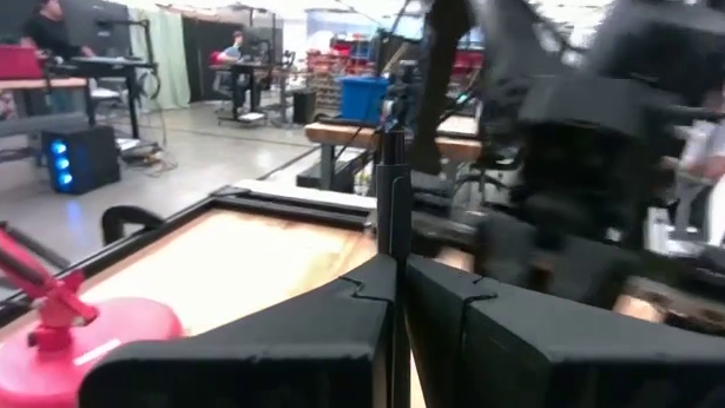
Question: how far away is point (683, 38) from point (578, 122)
[A] 0.09 metres
[B] 0.18 metres
Answer: A

Question: Compute the depth of point (146, 96) in camera coordinates.
[A] 3.97 metres
[B] 8.63 metres
Answer: A

Question: Estimate how far from the lens point (578, 122) is.
[A] 0.07 metres
[B] 0.71 metres
[C] 0.33 metres
[D] 0.15 metres
Answer: D

Question: Where along the depth axis is point (312, 32), counting from the camera?
[A] 1.00 metres
[B] 1.72 metres
[C] 5.10 metres
[D] 2.96 metres
Answer: C

Question: Could you estimate how far point (58, 14) is from the camera?
[A] 1.58 metres
[B] 6.33 metres
[C] 3.16 metres
[D] 0.79 metres
Answer: C

Question: What distance is point (295, 85) from the camera at?
[A] 0.62 metres
[B] 2.62 metres
[C] 5.39 metres
[D] 1.27 metres
Answer: C

Question: Is it the case that point (683, 38) lies farther from the camera than point (63, 267)?
[A] Yes
[B] No
Answer: B

